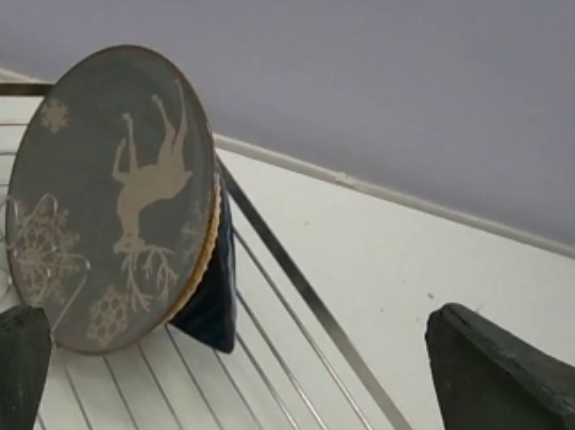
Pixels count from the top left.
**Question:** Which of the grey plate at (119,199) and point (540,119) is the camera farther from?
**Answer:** point (540,119)

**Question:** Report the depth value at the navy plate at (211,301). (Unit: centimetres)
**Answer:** 48.7

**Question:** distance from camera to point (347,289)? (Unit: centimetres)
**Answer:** 70.2

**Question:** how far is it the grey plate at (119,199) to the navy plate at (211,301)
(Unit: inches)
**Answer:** 3.8

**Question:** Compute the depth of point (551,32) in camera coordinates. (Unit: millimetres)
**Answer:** 770

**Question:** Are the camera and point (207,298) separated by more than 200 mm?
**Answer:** Yep

